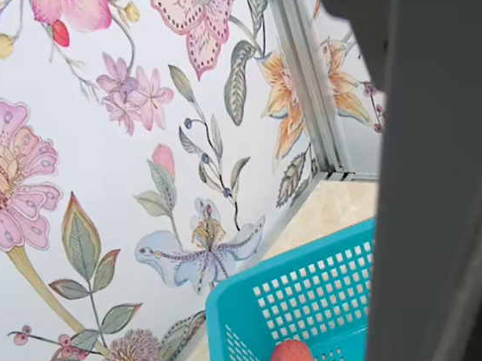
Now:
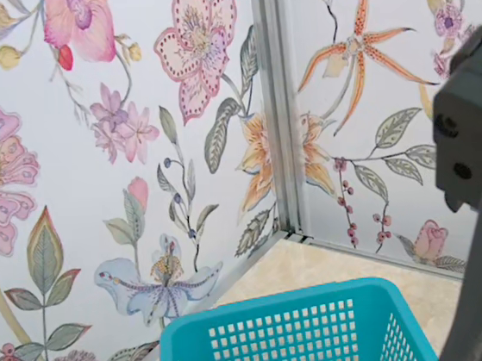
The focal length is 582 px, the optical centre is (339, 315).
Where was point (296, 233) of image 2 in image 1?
[336, 172]
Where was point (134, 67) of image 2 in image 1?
[134, 28]
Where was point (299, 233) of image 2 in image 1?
[340, 171]
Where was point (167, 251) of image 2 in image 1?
[205, 214]
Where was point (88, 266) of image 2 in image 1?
[127, 245]
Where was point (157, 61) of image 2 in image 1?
[157, 17]
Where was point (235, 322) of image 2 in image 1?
[279, 276]
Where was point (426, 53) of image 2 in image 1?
out of view
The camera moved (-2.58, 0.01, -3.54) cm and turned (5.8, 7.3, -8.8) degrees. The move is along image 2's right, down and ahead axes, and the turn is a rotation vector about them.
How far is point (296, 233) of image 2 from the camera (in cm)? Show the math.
Match in image 1: (336, 172)
Lens distortion: small, but non-square pixels can throw off triangulation
Depth by eye ≈ 103.1 cm
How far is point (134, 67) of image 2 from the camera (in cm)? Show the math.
Match in image 1: (134, 28)
Lens distortion: small, but non-square pixels can throw off triangulation
Depth by eye ≈ 66.4 cm
